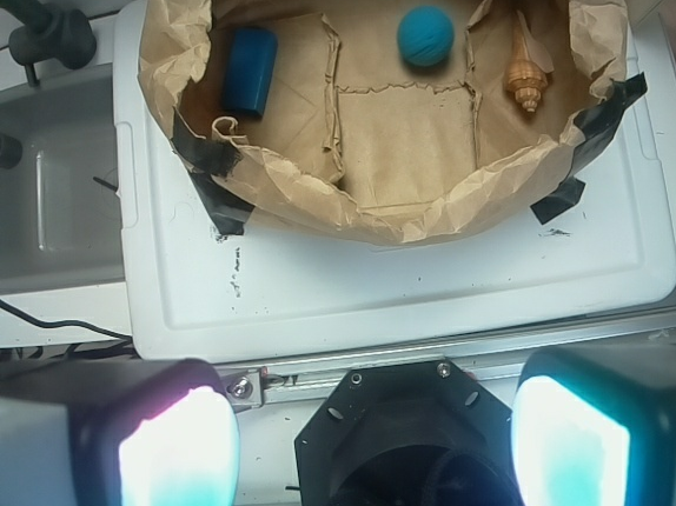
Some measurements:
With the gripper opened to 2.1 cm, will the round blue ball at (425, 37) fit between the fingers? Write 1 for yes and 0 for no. 0
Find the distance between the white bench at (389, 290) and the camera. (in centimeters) 28.7 cm.
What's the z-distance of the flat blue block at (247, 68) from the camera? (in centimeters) 28.7 cm.
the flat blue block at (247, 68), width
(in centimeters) 3.4 cm.
